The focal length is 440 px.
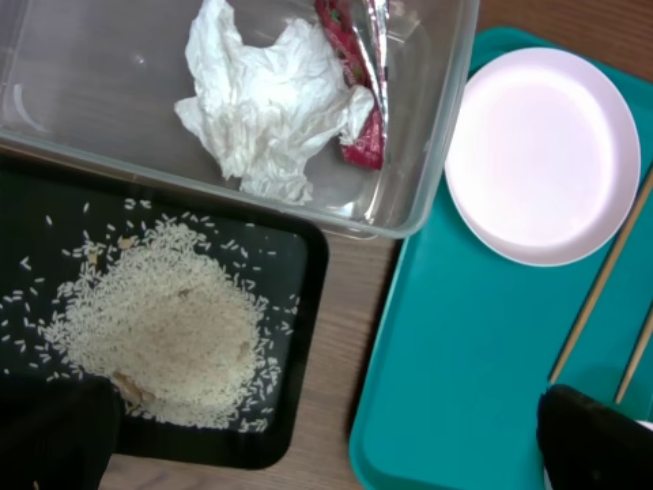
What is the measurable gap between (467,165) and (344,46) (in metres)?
0.143

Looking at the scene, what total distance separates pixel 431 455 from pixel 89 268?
32.2cm

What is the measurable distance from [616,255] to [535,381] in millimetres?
142

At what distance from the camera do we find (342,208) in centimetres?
36.4

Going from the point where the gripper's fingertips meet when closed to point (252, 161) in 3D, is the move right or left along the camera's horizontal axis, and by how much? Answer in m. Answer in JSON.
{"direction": "left", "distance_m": 0.055}

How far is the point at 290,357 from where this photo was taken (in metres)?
0.361

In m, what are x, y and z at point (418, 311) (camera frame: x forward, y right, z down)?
(0.379, 0.079, 0.057)

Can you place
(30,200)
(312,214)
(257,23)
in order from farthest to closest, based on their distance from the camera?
(257,23)
(30,200)
(312,214)

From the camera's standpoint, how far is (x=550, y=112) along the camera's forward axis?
15.55 inches

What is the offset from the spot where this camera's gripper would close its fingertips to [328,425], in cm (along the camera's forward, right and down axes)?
(27.3, 0.2, 11.7)

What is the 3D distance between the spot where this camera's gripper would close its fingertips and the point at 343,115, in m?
0.255

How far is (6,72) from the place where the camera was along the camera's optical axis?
0.322 metres

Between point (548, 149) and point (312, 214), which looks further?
point (548, 149)

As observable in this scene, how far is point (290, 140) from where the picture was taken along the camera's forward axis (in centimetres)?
33.0

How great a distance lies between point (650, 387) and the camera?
0.418 m

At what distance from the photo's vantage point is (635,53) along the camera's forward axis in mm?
415

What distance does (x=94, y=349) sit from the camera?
33.6 cm

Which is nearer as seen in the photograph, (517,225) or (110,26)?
(110,26)

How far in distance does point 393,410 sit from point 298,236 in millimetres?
170

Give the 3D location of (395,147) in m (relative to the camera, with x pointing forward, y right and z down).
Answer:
(0.366, 0.057, -0.081)

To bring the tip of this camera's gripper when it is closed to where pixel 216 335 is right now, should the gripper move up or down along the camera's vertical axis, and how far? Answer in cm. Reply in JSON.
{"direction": "down", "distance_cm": 3.8}

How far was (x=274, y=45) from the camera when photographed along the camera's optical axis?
0.326 m

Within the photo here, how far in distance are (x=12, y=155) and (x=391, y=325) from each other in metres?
0.317

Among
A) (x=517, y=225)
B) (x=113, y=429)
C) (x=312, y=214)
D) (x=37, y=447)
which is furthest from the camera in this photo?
(x=517, y=225)

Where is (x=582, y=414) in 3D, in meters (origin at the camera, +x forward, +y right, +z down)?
(0.080, 0.047, 0.031)

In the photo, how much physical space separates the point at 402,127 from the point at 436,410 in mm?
245

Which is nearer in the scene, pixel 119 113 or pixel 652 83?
pixel 119 113
